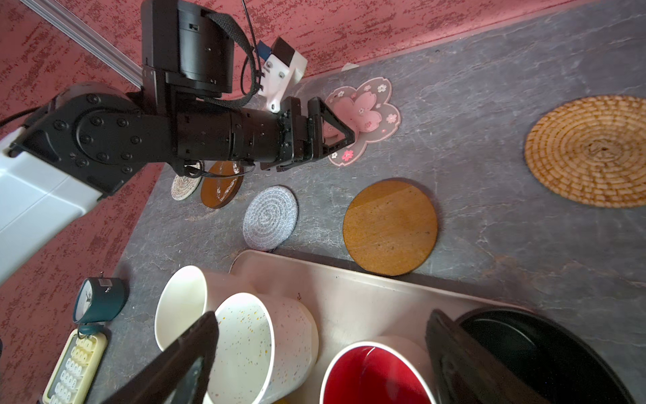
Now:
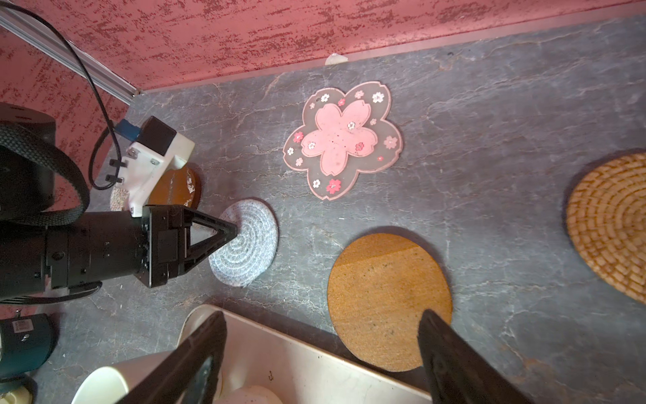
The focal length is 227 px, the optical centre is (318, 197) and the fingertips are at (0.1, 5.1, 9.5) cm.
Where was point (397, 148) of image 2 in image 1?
[396, 122]
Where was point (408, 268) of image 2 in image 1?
[405, 202]
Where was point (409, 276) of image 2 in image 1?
[405, 207]
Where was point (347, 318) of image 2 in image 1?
[358, 243]
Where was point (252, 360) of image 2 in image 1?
[284, 286]
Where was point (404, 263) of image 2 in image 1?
[401, 199]
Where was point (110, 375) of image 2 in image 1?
[189, 274]
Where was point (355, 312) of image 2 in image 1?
[364, 238]
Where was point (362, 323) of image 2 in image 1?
[369, 245]
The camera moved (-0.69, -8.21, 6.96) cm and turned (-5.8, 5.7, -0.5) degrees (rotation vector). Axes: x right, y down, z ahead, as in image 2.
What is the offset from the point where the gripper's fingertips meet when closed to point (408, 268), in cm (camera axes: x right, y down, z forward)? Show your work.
In image 1: (405, 202)
Lens distortion: small
With the camera's turn undone = (405, 202) rotated by (5.8, -5.7, 0.5) degrees = (380, 180)
Shift in y = 180 - 268 = -88 px
Pixels from centre = 180 - 197 = -17 px
Depth = (focal length * move down - pixels from centre * move ahead) / shift = (227 * (-8.21) - (-17) * 6.96) / (-88) = (-1863.67 - (-118.32)) / (-88) = -1745.35 / (-88) = 19.8 cm
Right of the camera ~ 7.9 cm
Down from the camera ~ 5.7 cm
From the fingertips = (right, down, depth) - fingertips = (7.9, 5.7, 19.8) - (0.1, 5.1, 9.5) = (7.8, 0.6, 10.3) cm
Between the fingers? no
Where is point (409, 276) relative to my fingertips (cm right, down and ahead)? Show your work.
In image 1: (405, 207)
Lens distortion: small
With the camera's turn undone = (405, 207) rotated by (5.8, -5.7, 0.5) degrees = (380, 185)
Shift in y = 185 - 276 = -91 px
Pixels from centre = 185 - 197 = -12 px
Depth = (focal length * move down - pixels from centre * move ahead) / shift = (227 * (-8.21) - (-12) * 6.96) / (-91) = (-1863.67 - (-83.52)) / (-91) = -1780.15 / (-91) = 19.6 cm
Right of the camera ~ 7.9 cm
Down from the camera ~ 6.3 cm
From the fingertips = (right, down, depth) - fingertips = (7.9, 6.3, 19.6) - (0.1, 5.1, 9.5) = (7.8, 1.2, 10.1) cm
Between the fingers? no
